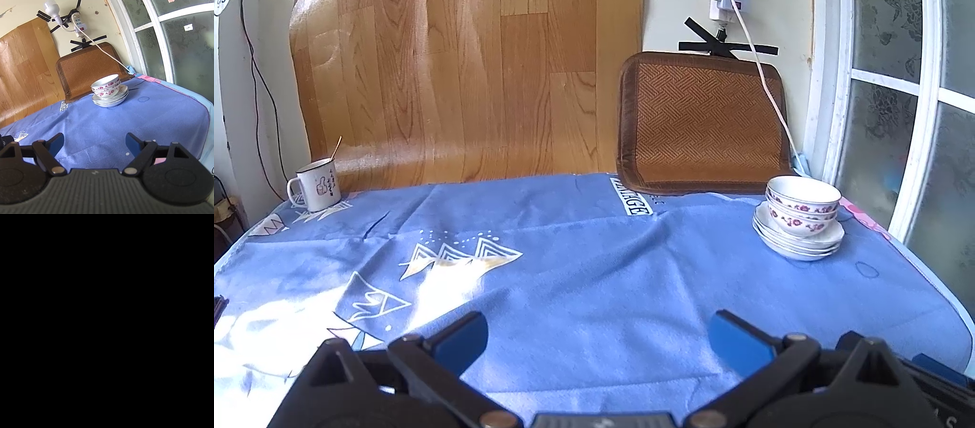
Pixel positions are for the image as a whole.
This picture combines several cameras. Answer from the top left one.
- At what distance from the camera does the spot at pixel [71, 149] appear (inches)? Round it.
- approx. 10 inches
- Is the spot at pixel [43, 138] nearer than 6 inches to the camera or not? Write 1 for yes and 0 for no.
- 0
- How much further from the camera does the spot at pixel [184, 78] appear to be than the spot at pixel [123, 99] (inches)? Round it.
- approx. 3 inches
